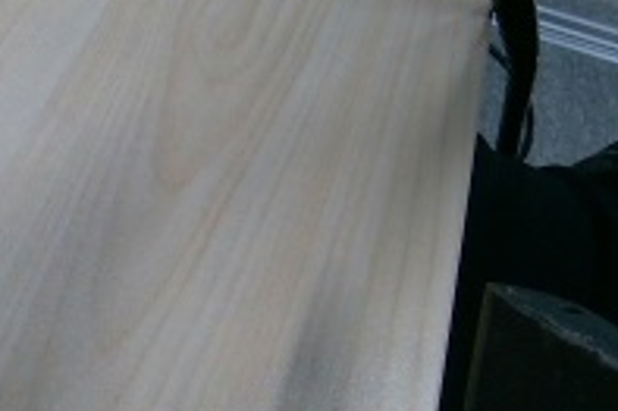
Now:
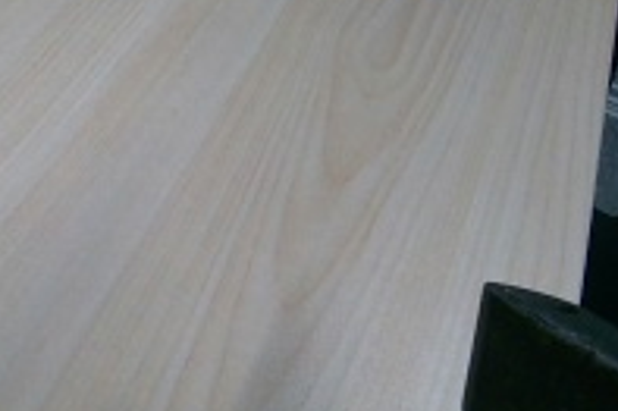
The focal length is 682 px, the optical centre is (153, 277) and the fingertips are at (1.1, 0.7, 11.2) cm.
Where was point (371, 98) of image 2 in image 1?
[214, 85]
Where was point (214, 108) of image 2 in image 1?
[29, 117]
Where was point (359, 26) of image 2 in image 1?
[201, 4]
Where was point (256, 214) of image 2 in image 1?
[73, 238]
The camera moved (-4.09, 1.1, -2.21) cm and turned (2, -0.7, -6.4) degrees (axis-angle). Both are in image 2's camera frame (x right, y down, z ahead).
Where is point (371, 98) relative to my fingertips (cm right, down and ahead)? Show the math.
In image 1: (214, 85)
Lens distortion: small
Without the rotation = (214, 85) rotated by (-2, 0.7, 6.4) degrees = (241, 119)
Disparity in x = 241 − 371 = -130 px
Pixels from centre = 241 − 153 = 88 px
Depth = (focal length × move right − pixels from centre × move ahead) / disparity = (682 × (-4.09) − 88 × (-2.21)) / (-130) = (-2789.38 − (-194.48)) / (-130) = -2594.9 / (-130) = 20.0 cm
Right of the camera = (x − centre x) × depth / focal length = (371 − 153) × 20.0 / 682 = 6.4 cm
Down from the camera = (y − centre y) × depth / focal length = (98 − 277) × 20.0 / 682 = -5.2 cm
Offset = (right, down, depth) − fingertips = (6.4, -5.2, 20.0) − (1.1, 0.7, 11.2) = (5.3, -5.9, 8.8) cm
Between the fingers? no
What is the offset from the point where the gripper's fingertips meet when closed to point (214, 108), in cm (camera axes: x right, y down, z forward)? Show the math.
In image 1: (29, 117)
Lens distortion: small
Without the rotation = (29, 117) rotated by (-2, 0.7, 6.4) degrees = (56, 130)
Disparity in x = 56 − 214 = -158 px
Pixels from centre = 56 − 153 = -97 px
Depth = (focal length × move right − pixels from centre × move ahead) / disparity = (682 × (-4.09) − (-97) × (-2.21)) / (-158) = (-2789.38 − 214.37) / (-158) = -3003.75 / (-158) = 19.0 cm
Right of the camera = (x − centre x) × depth / focal length = (214 − 153) × 19.0 / 682 = 1.7 cm
Down from the camera = (y − centre y) × depth / focal length = (108 − 277) × 19.0 / 682 = -4.7 cm
Offset = (right, down, depth) − fingertips = (1.7, -4.7, 19.0) − (1.1, 0.7, 11.2) = (0.6, -5.4, 7.8) cm
Between the fingers? no
